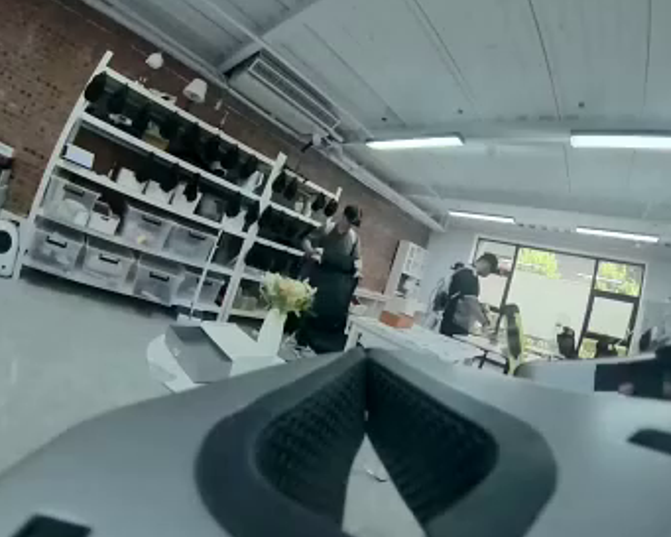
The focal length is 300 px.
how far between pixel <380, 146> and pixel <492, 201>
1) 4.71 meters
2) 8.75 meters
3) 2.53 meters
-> 3
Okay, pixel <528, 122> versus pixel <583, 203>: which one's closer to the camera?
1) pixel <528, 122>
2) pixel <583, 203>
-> 1
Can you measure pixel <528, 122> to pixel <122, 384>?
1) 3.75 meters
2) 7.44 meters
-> 1
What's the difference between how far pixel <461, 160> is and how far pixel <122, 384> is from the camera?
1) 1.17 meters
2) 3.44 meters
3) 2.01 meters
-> 3
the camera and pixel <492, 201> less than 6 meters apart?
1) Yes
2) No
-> 1
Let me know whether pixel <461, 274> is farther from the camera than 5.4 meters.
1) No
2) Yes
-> 1
